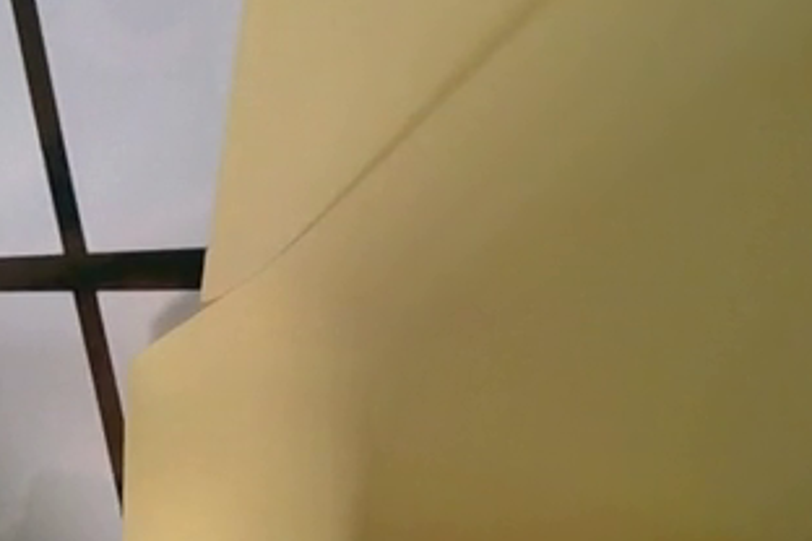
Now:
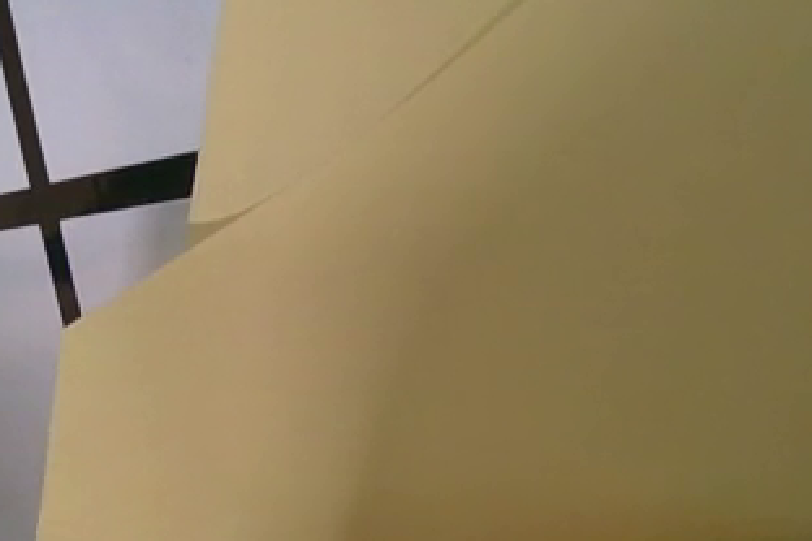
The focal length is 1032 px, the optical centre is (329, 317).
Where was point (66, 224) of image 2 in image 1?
[102, 296]
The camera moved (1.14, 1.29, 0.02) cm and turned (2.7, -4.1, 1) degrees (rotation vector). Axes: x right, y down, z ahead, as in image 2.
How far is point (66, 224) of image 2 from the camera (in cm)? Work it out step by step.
Match in image 1: (102, 296)
Lens distortion: small
Corrected for the turn = (102, 296) rotated by (-2.7, 4.1, -1) degrees = (178, 348)
Disparity in y = 348 - 224 = 124 px
Pixels from centre = 348 - 317 = 31 px
Depth = (focal length * move down - pixels from centre * move ahead) / disparity = (1032 * 1.29 - 31 * 0.02) / 124 = (1331.28 - 0.62) / 124 = 1330.66 / 124 = 10.7 cm
